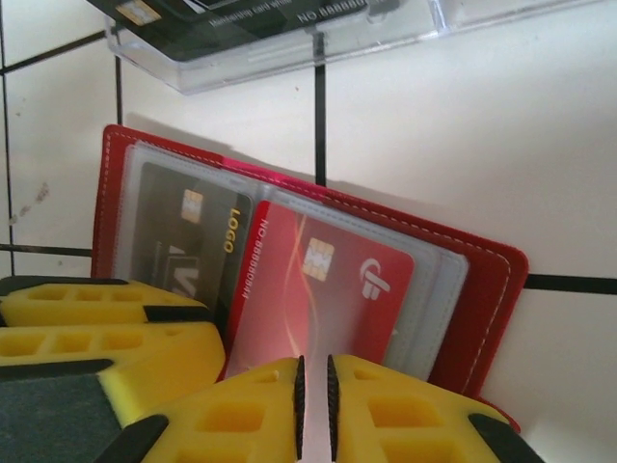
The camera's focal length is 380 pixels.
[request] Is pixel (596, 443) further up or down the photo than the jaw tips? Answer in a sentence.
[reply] Pixel (596, 443) is further down in the photo.
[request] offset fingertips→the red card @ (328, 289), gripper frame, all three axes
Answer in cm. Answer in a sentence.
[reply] Along the gripper's own axes, the red card @ (328, 289) is offset from the fingertips by 0.4 cm right, 1.0 cm up and 2.2 cm forward.
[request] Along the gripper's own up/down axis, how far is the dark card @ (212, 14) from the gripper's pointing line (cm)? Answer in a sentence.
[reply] In the gripper frame, the vertical correction needed to align with the dark card @ (212, 14) is 8.1 cm up.
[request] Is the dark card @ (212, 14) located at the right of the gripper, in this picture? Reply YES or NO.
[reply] NO
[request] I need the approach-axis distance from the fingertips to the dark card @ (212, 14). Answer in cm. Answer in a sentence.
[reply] Along where the gripper points, the separation between its tips and the dark card @ (212, 14) is 6.4 cm.
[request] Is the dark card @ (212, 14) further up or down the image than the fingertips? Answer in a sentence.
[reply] In the image, the dark card @ (212, 14) appears further up.
